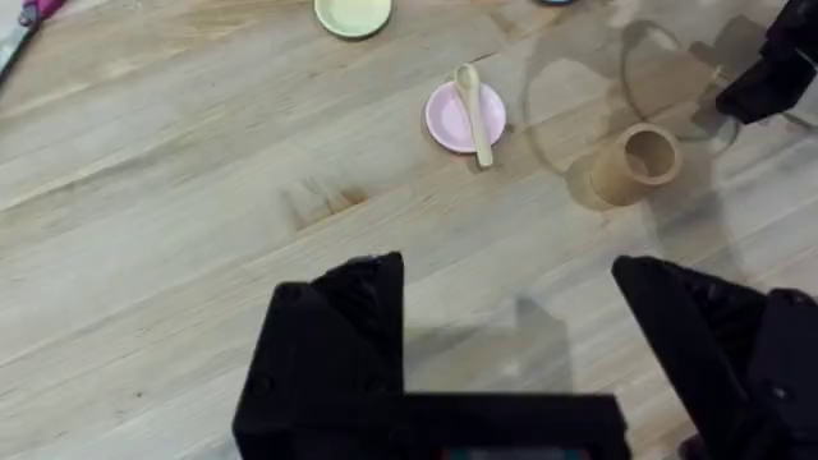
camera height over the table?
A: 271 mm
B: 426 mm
B
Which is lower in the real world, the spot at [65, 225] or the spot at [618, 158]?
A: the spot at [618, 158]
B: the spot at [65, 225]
B
